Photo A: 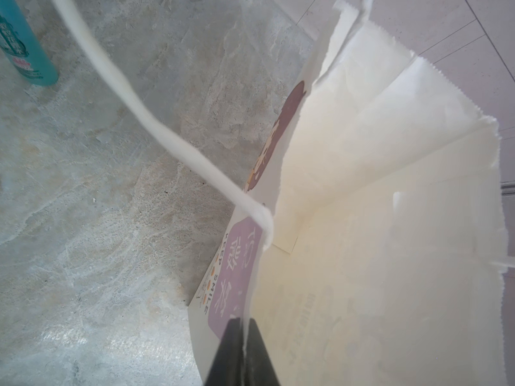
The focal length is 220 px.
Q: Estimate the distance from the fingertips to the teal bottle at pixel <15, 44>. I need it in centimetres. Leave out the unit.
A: 30.5
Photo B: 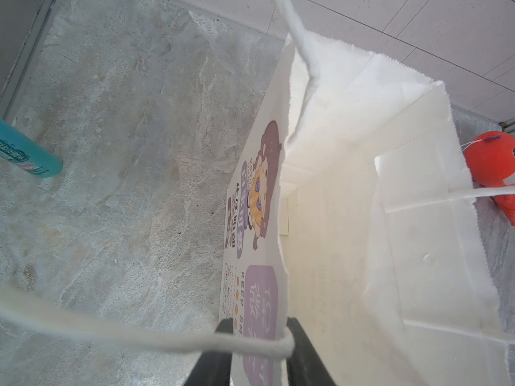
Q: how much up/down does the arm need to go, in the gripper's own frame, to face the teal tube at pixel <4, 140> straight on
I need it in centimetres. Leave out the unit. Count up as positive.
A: 4.4
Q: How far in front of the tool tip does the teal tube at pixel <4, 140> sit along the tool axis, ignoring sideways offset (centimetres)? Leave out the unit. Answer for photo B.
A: 16.6
